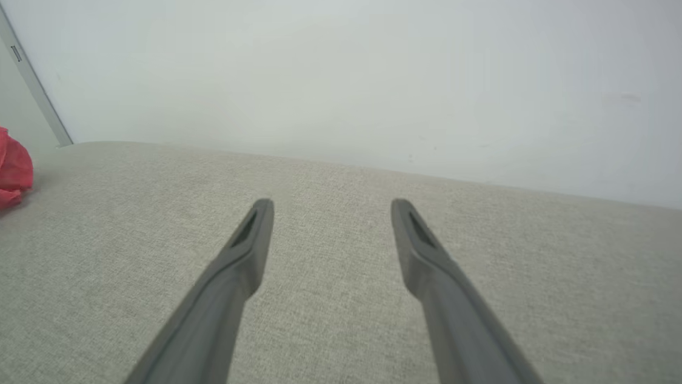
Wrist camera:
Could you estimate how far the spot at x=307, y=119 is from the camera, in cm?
53.6 centimetres
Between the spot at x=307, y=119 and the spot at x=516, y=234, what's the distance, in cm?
38.9 centimetres
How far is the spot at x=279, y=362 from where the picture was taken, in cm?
16.8 centimetres
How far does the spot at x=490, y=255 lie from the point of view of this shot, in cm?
23.5 centimetres
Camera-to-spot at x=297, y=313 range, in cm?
19.4 centimetres
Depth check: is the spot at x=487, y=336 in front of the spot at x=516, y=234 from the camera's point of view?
yes
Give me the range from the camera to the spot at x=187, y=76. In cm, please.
56.8 centimetres
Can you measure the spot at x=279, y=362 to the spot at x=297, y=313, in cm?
3.2 centimetres
